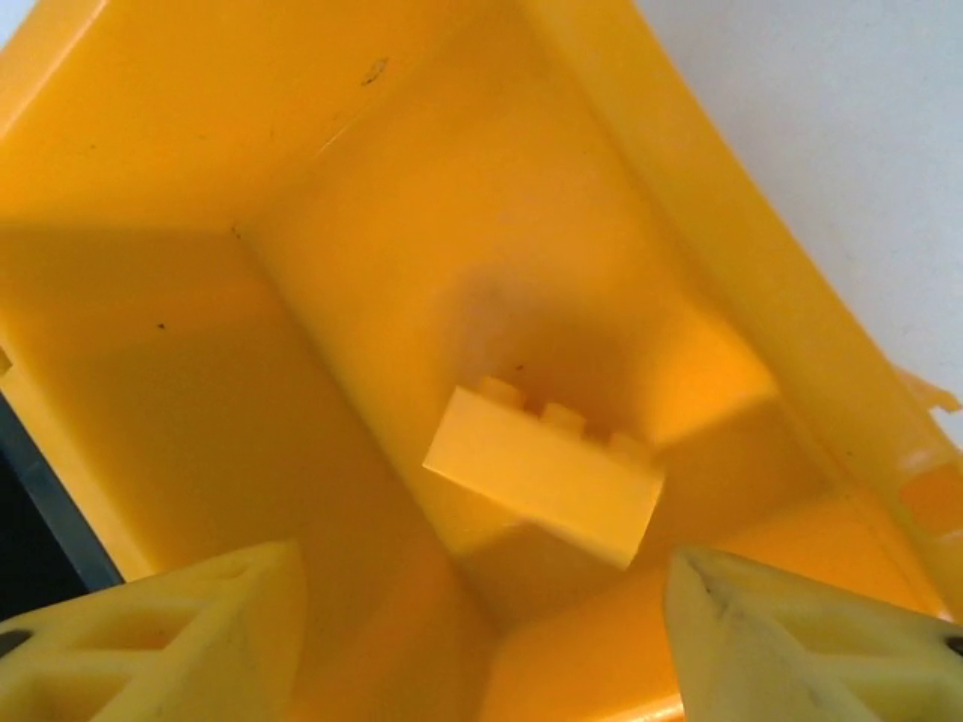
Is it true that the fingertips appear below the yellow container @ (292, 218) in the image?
Yes
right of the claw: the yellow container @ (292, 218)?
No
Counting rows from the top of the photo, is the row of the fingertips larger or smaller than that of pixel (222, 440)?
Larger
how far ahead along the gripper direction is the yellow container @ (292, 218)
9.5 centimetres
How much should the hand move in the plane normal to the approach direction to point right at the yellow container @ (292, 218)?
Left: 5.4 centimetres, up: 3.4 centimetres
